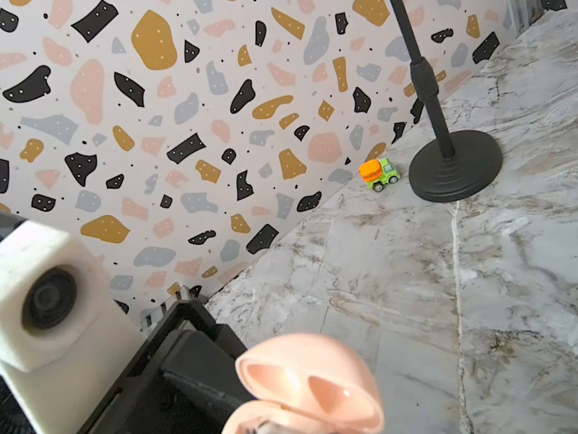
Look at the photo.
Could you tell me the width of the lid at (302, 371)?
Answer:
23 mm
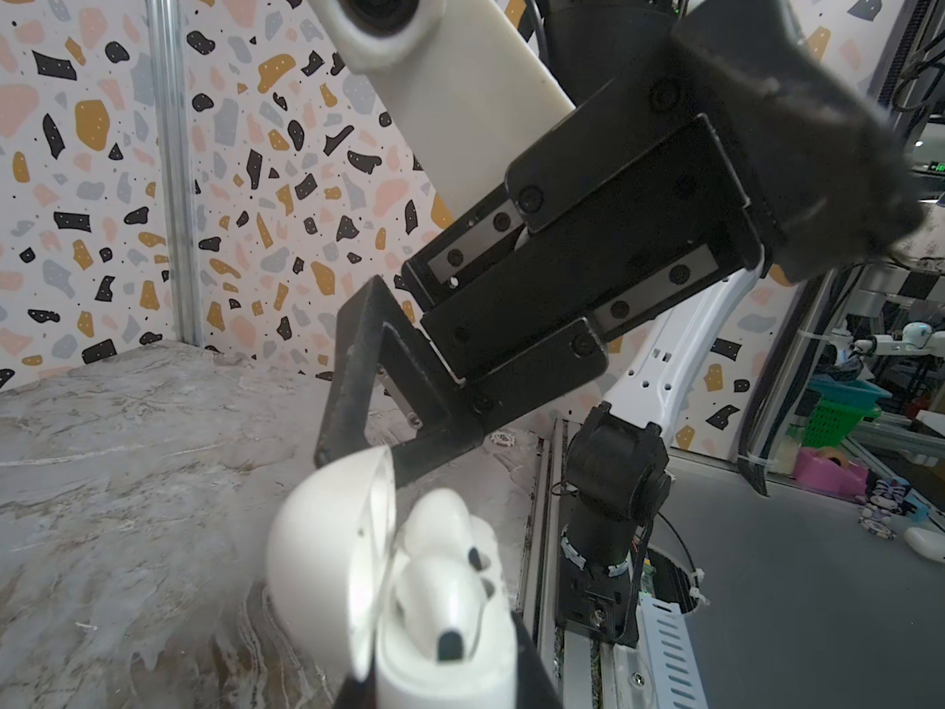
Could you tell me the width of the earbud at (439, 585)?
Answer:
13 mm
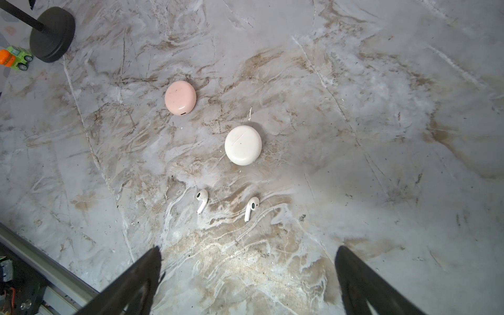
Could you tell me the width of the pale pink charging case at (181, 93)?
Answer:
48 mm
